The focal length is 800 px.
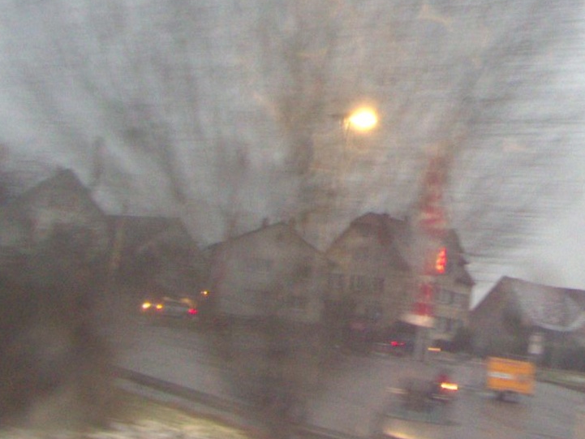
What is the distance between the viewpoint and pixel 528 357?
36500 mm

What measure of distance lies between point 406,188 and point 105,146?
2.47 m

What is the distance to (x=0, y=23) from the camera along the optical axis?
20.0ft

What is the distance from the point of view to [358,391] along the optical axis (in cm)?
644

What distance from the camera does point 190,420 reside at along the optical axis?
68.5 ft

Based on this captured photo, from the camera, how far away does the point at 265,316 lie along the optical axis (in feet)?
20.9

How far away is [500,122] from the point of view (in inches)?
242

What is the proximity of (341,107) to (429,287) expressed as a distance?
146 centimetres

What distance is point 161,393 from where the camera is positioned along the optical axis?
919 inches

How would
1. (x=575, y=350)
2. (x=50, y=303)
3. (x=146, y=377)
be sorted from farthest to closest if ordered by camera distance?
(x=575, y=350) > (x=146, y=377) > (x=50, y=303)

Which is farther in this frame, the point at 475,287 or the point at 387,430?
the point at 387,430

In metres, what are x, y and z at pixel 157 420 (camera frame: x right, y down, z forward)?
(-3.34, 4.90, 20.77)

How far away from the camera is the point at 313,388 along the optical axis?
252 inches

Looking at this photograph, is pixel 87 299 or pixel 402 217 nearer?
pixel 402 217

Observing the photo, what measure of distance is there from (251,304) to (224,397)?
29.4 inches

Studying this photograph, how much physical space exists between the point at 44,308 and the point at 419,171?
649 inches

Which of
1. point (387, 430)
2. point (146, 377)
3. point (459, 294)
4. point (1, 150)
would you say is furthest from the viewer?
point (1, 150)

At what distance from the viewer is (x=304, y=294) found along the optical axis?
6354 mm

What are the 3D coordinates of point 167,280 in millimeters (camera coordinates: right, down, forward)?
(-871, 431, 6001)

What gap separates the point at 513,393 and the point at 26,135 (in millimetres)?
33265

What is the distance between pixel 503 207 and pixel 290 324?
187 centimetres

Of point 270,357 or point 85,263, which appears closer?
point 270,357

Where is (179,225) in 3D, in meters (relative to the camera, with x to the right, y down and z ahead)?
(-0.79, 0.05, 6.08)
